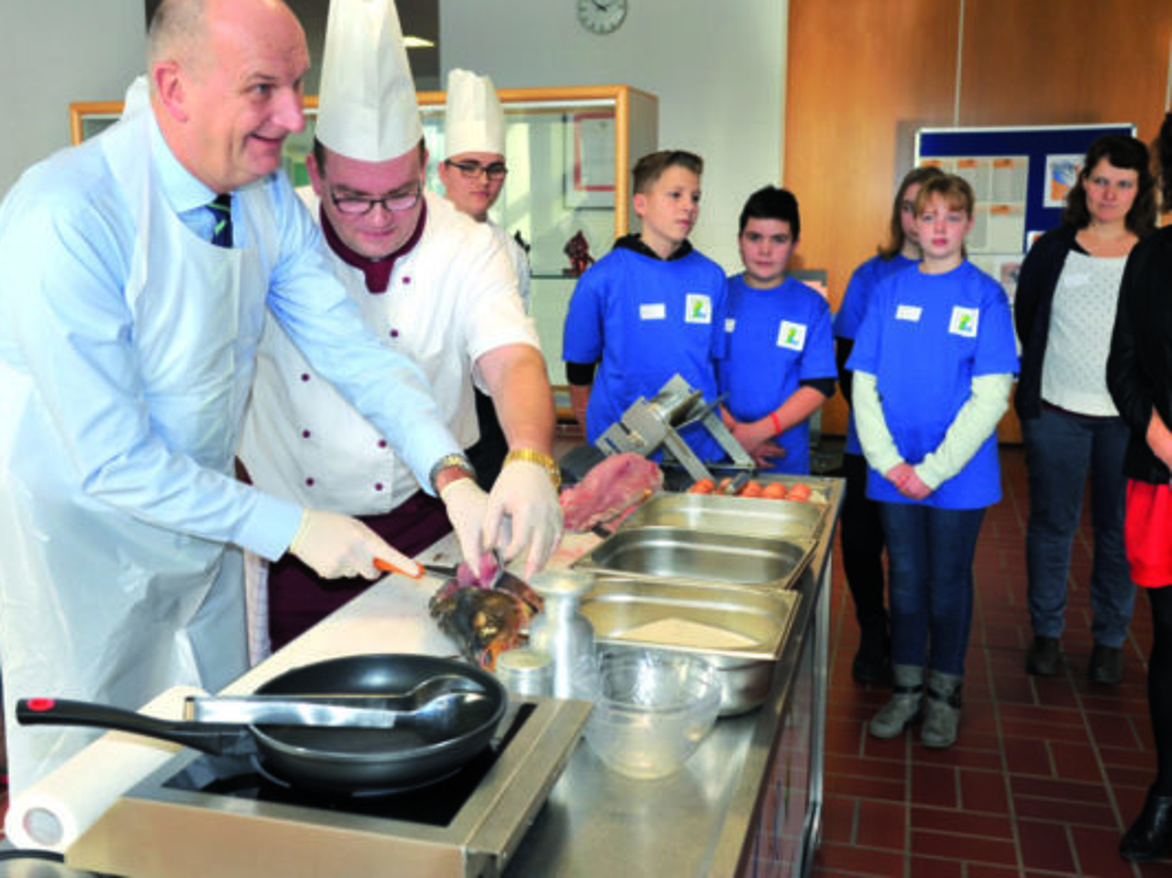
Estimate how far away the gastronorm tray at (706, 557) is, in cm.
174.2
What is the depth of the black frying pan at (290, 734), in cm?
82.6
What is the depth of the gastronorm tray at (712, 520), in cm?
194.1
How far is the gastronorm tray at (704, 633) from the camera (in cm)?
144.3
